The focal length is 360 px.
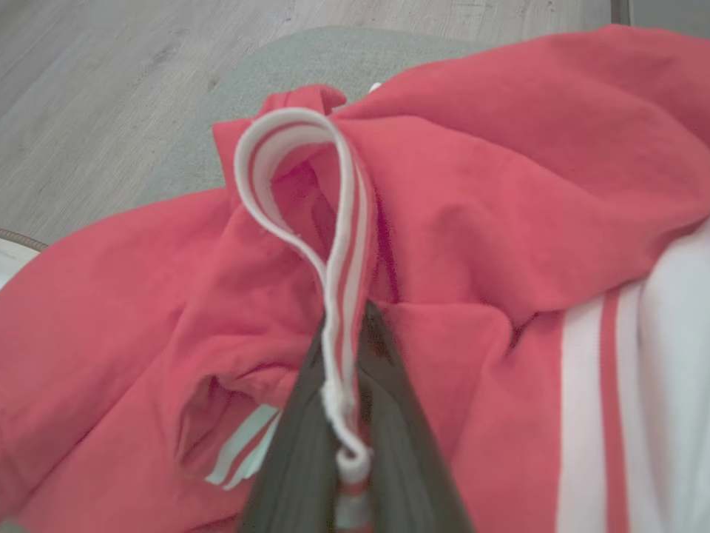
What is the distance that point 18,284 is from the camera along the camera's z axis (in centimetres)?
13.7

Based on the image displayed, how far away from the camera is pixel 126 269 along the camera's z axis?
0.442 feet

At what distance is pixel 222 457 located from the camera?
107mm

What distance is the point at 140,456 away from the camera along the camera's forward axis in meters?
0.11

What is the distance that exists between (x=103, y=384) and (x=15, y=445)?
0.087 ft

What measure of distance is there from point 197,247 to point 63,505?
93 mm

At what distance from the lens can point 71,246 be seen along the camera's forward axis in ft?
0.47

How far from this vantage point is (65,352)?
11.9 centimetres

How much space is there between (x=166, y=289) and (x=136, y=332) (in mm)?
18

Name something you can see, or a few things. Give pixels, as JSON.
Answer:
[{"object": "garment", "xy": [506, 185]}]

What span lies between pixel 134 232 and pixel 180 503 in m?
0.10

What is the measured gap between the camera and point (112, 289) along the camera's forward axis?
0.428ft

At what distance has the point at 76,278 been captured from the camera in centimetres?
13.4

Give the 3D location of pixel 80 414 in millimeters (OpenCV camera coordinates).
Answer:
(-86, 46, 108)

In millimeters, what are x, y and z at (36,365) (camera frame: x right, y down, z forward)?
(-111, 34, 120)
